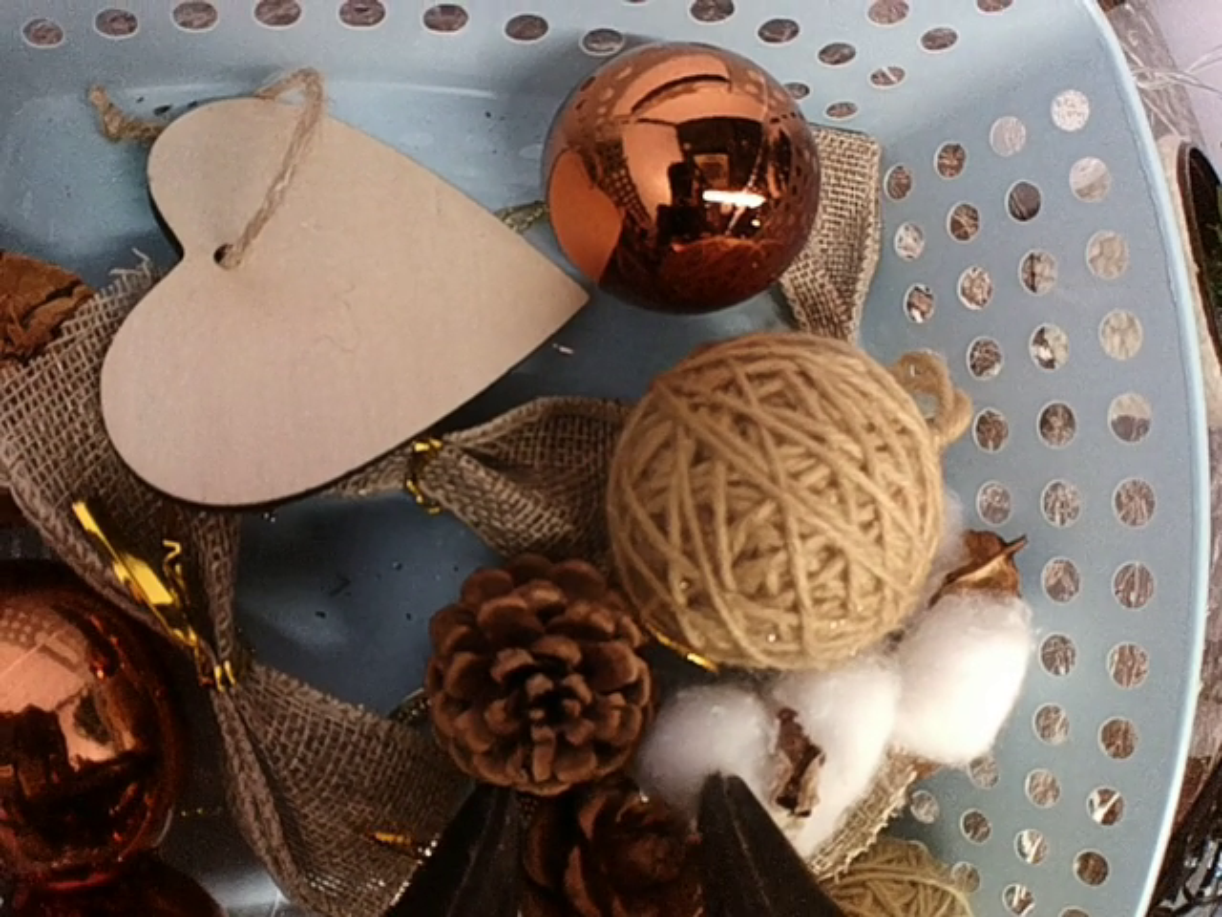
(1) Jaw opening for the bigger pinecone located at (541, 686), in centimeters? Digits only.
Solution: 3.1
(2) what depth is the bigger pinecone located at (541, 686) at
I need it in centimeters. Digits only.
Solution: 8.3
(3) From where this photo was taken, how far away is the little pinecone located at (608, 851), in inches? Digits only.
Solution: 3.1
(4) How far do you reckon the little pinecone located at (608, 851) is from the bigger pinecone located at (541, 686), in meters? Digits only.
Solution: 0.025
